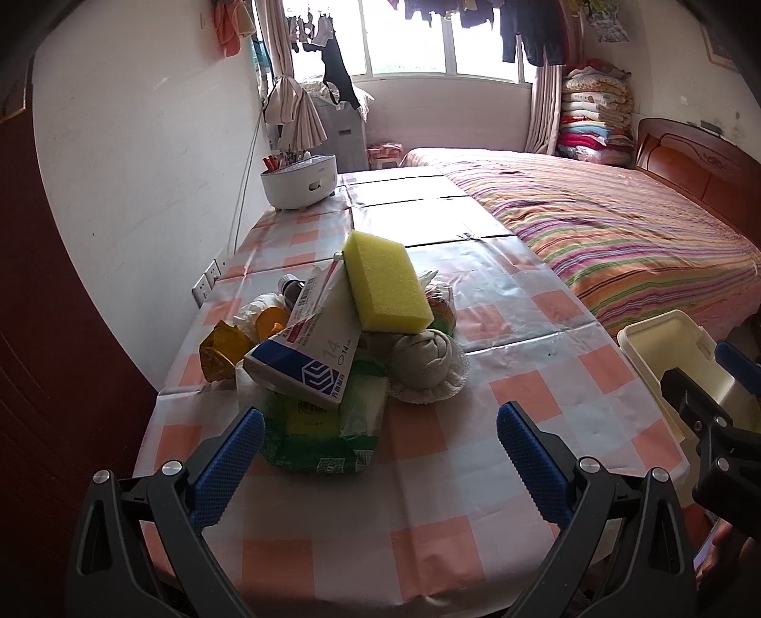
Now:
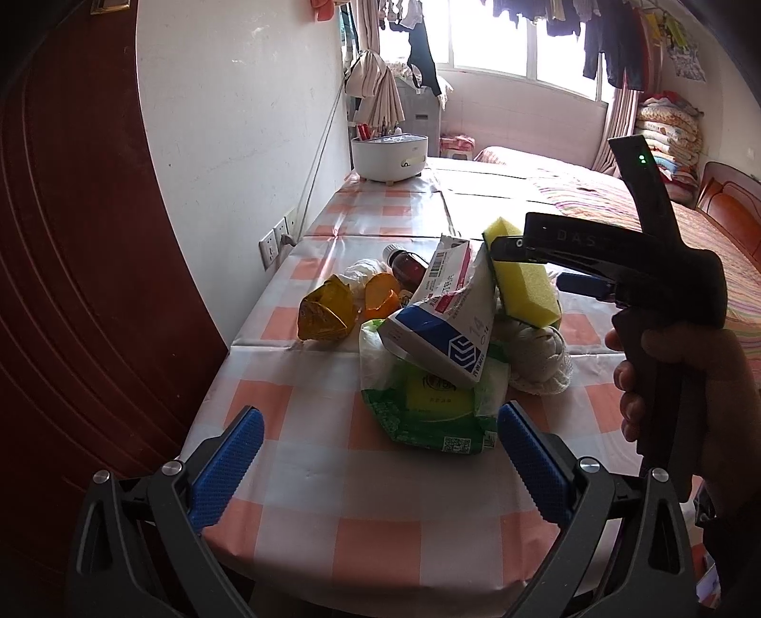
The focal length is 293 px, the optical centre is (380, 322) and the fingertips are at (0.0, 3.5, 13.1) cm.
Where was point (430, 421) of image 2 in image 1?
[305, 445]
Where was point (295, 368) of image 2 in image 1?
[204, 409]
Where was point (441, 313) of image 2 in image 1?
[291, 343]
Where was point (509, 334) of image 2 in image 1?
[388, 346]
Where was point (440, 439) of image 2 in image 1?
[315, 461]
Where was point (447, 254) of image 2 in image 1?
[316, 279]
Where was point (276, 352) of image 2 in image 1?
[189, 396]
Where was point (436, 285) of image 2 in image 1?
[302, 313]
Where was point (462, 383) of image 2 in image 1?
[327, 406]
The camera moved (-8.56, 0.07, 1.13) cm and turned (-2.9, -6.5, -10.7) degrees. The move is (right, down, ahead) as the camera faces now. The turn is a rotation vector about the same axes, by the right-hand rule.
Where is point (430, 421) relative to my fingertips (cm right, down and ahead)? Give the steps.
In image 1: (305, 445)
Lens distortion: too large to triangulate
Depth ≈ 20.6 cm
Right of the camera ≈ 3.7 cm
Down from the camera ≈ 7.3 cm
Offset = (right, down, depth) - fingertips = (3.7, 7.3, 20.6) - (0.0, 3.5, 13.1) = (3.7, 3.8, 7.5) cm
Between the fingers? no
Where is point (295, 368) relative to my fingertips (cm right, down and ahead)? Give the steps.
In image 1: (204, 409)
Lens distortion: too large to triangulate
Depth ≈ 26.7 cm
Right of the camera ≈ -8.1 cm
Down from the camera ≈ 4.3 cm
Offset = (right, down, depth) - fingertips = (-8.1, 4.3, 26.7) - (0.0, 3.5, 13.1) = (-8.1, 0.8, 13.6) cm
Between the fingers? no
